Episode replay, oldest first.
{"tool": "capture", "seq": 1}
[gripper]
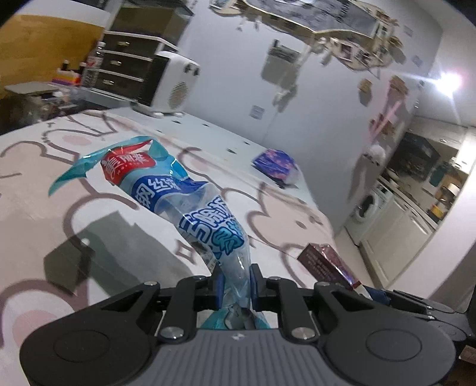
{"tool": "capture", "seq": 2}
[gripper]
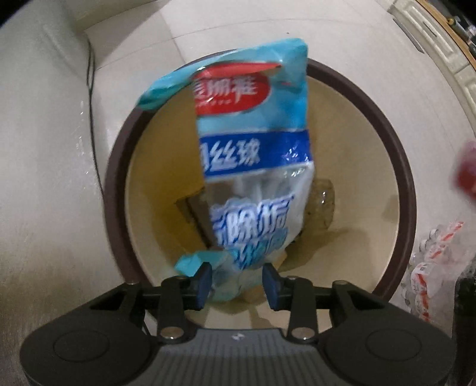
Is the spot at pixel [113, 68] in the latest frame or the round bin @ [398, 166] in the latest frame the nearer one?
The round bin @ [398, 166] in the latest frame

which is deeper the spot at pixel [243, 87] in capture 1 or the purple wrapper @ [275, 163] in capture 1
The spot at pixel [243, 87] in capture 1

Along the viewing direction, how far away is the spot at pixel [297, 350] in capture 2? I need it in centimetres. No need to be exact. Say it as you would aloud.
Five centimetres

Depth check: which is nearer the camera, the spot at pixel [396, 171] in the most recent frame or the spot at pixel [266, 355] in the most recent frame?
The spot at pixel [266, 355] in the most recent frame

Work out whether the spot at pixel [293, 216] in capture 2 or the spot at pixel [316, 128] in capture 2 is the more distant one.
The spot at pixel [316, 128] in capture 2

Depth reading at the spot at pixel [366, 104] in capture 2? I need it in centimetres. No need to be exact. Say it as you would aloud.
Sixteen centimetres

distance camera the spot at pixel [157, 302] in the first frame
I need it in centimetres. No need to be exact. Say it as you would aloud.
Eight centimetres

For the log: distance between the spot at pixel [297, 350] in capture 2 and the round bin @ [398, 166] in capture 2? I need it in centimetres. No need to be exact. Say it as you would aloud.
Nineteen centimetres

